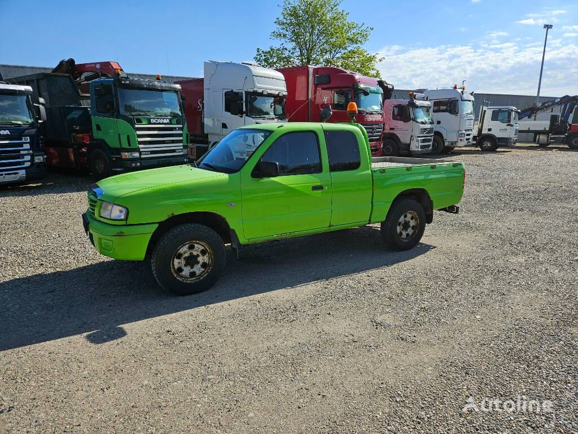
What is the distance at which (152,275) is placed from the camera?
5.39 meters

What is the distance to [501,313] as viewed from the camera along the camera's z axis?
4.43 m

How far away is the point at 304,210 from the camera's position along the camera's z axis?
5.37 m

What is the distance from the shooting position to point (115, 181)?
5070 mm

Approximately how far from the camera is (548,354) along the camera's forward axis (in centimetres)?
367

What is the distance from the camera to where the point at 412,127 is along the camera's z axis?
1995cm

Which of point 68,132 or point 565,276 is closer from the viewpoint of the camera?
point 565,276

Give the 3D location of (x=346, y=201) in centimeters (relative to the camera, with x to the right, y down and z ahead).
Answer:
(77, -21, 570)

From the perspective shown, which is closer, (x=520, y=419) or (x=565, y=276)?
(x=520, y=419)

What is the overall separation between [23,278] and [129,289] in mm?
1462

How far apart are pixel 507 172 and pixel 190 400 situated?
15906 mm

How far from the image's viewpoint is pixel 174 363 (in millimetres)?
3475

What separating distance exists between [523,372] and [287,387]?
190 centimetres

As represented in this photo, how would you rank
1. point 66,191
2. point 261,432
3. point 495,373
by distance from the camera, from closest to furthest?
point 261,432
point 495,373
point 66,191

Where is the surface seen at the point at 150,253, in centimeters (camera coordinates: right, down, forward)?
(-159, 42, 488)

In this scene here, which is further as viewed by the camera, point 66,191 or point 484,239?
point 66,191

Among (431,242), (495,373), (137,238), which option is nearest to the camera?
(495,373)

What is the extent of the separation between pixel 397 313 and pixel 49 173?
1428 cm

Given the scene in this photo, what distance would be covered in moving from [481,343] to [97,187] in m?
4.43

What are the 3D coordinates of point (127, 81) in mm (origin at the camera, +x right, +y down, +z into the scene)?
(-4389, -3682, 11516)

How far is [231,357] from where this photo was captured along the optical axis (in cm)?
356

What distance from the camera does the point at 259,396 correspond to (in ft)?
10.1

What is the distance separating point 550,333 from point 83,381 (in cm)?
415
